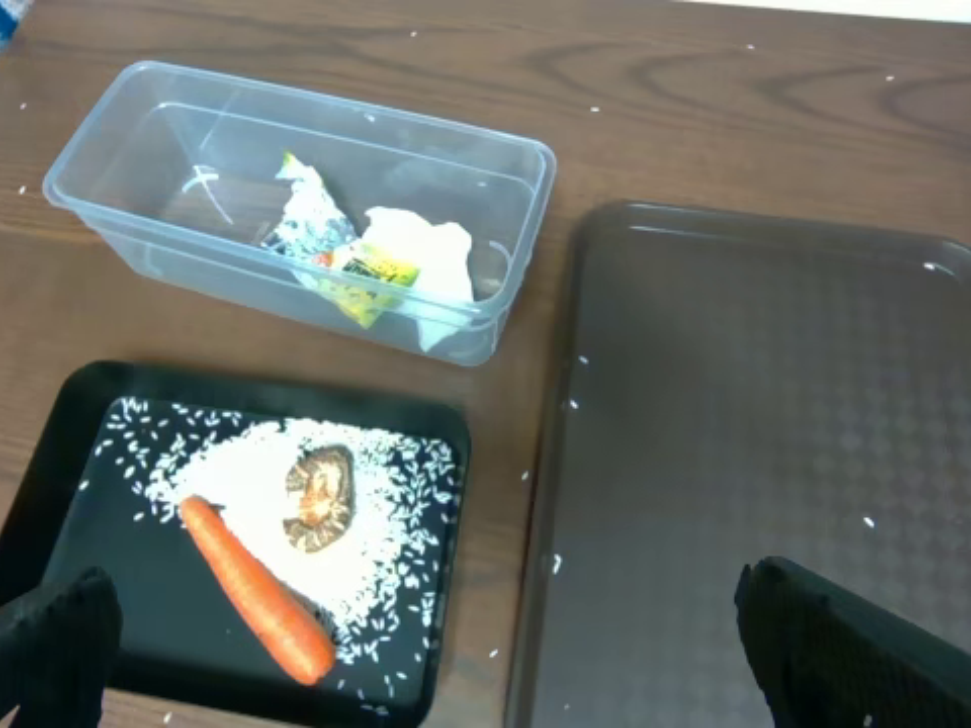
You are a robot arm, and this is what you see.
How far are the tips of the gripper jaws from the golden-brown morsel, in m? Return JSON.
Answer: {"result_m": 0.318}
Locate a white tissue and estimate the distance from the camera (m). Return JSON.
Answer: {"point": [429, 251], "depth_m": 0.466}
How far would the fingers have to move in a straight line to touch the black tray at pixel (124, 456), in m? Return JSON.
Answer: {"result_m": 0.402}
